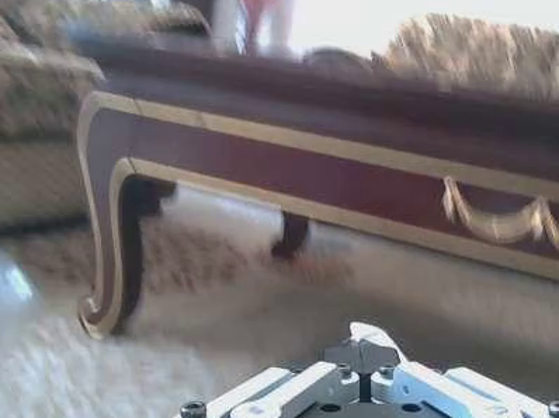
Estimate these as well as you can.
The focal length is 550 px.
| camera depth of the spot at pixel (472, 195) | 648 mm. |
| camera depth of the spot at pixel (54, 361) | 868 mm. |
| camera depth of the spot at pixel (263, 185) | 781 mm. |
| camera depth of the spot at pixel (462, 63) | 2280 mm. |
